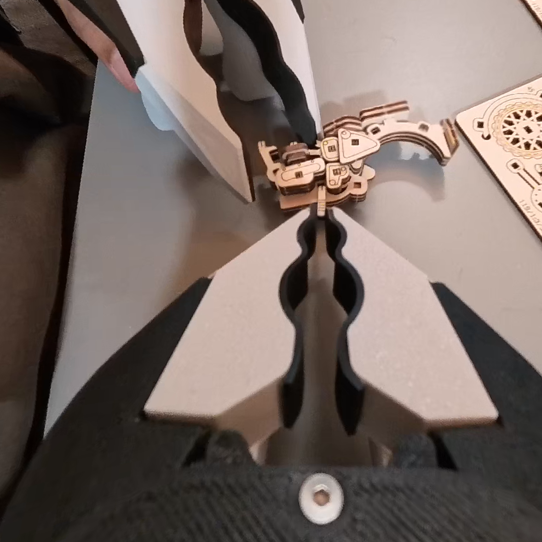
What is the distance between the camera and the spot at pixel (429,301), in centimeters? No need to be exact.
The spot at pixel (429,301) sits about 8 cm away.

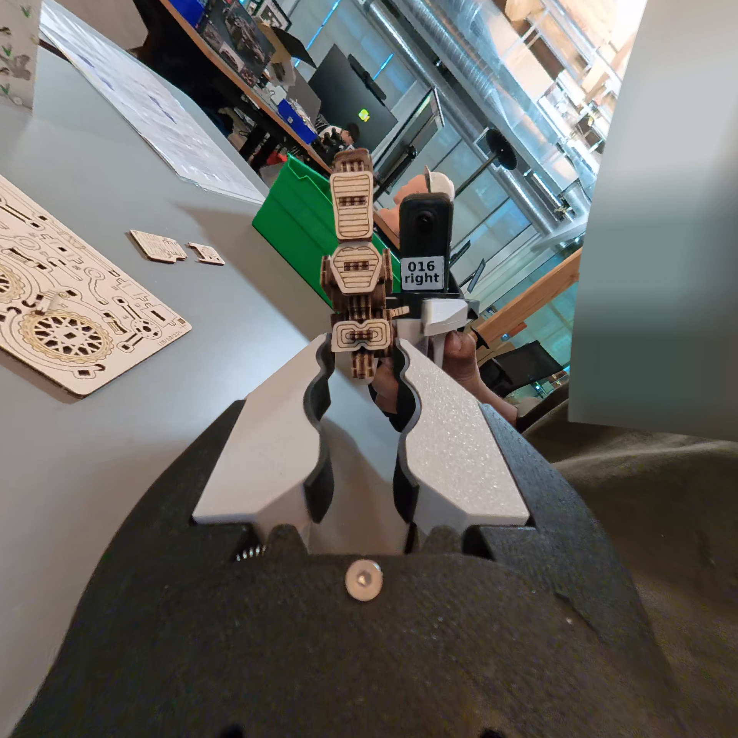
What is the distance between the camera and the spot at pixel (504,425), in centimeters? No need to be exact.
The spot at pixel (504,425) sits about 9 cm away.

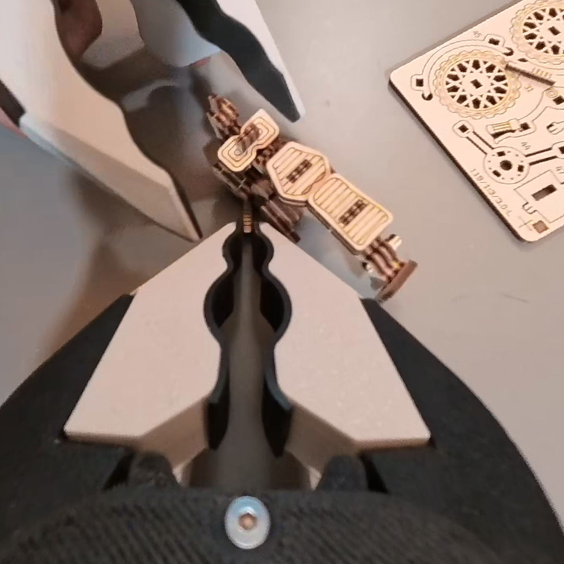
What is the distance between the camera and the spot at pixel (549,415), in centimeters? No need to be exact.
The spot at pixel (549,415) sits about 14 cm away.

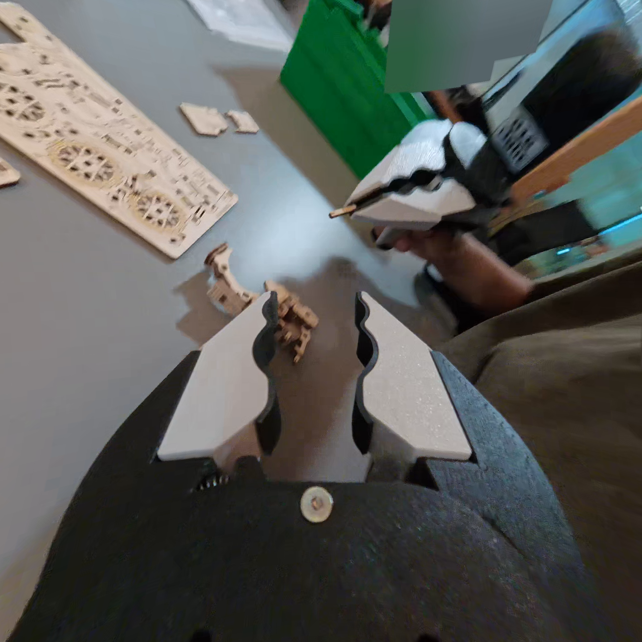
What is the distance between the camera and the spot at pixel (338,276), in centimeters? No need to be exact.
The spot at pixel (338,276) sits about 28 cm away.

